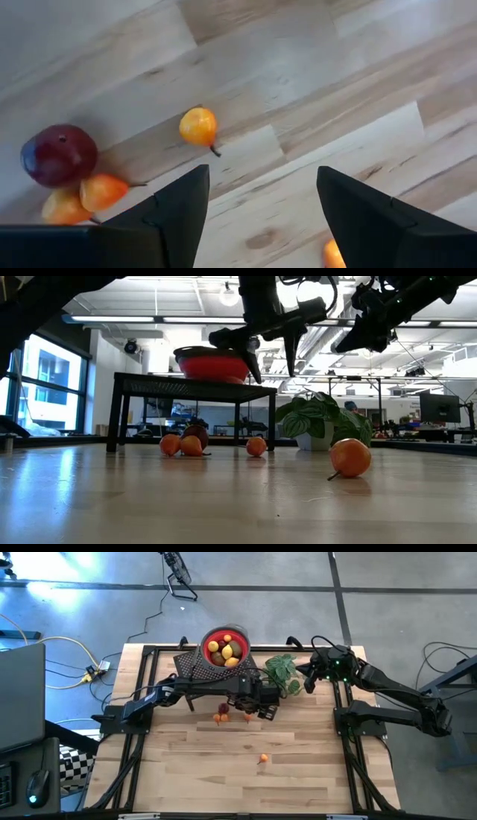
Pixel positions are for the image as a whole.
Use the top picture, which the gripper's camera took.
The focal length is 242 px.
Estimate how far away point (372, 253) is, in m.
0.067
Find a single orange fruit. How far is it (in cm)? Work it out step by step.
Position in the image: (198, 127)
Opposite edges: (197, 145), (212, 113)
Apparent size = √((212 - 197)² + (145 - 113)²) = 35 px
True size ≈ 3.0 cm
Depth = focal length × true size / apparent size = 242 × 3.0 / 35 = 20.7 cm
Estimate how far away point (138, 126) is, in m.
0.212
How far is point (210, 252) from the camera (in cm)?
24.6
